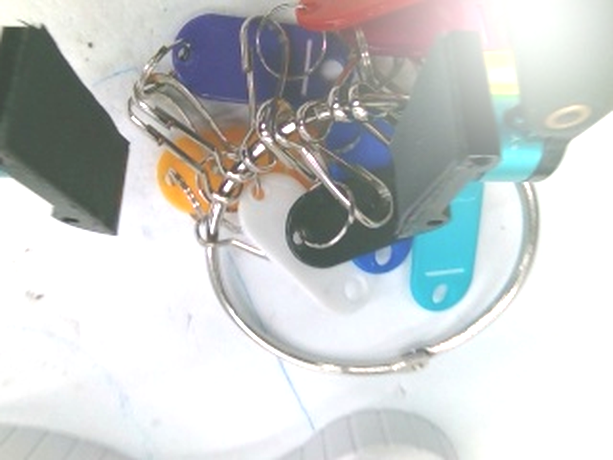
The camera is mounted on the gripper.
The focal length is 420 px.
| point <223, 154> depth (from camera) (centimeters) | 10.6 |
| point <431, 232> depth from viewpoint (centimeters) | 11.9 |
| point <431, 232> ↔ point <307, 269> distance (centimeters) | 3.7 |
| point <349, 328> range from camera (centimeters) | 13.2 |
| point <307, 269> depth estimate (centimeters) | 11.4 |
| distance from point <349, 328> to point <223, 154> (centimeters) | 6.7 |
